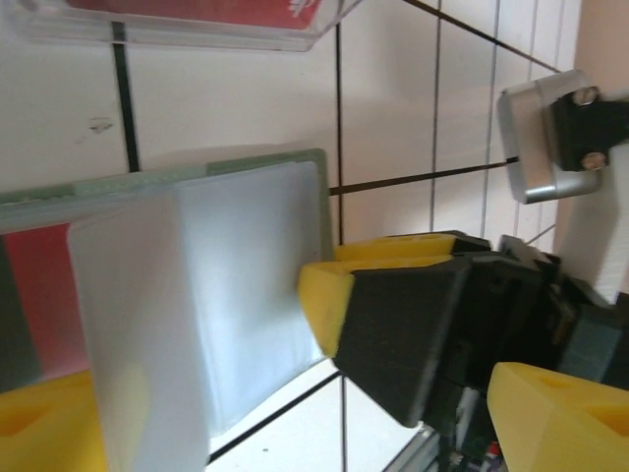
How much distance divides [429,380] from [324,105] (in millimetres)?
122

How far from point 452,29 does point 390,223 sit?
0.456 feet

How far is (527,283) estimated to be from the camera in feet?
0.386

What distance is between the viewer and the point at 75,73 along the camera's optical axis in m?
0.104

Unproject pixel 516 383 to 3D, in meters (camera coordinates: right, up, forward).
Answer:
(0.042, -0.030, 0.080)

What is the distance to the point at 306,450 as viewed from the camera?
0.663ft

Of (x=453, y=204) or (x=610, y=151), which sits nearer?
(x=610, y=151)

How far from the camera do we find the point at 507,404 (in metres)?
0.084

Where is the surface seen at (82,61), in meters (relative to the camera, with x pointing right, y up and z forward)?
(-0.063, 0.048, 0.105)

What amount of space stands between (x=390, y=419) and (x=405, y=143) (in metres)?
0.185

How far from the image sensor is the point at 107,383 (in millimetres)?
79

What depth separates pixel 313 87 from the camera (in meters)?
0.170

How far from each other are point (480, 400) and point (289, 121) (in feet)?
0.412

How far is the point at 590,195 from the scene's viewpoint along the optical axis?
13.2 cm

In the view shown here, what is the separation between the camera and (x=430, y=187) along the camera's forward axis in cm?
26.2

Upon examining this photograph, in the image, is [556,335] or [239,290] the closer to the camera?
[556,335]

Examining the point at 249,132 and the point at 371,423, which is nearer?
the point at 249,132
